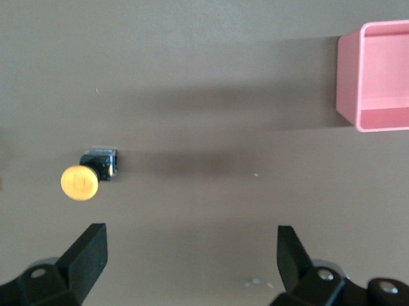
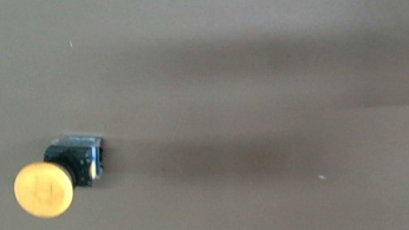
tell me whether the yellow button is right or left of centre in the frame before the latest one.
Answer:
left
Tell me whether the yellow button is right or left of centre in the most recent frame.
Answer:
left
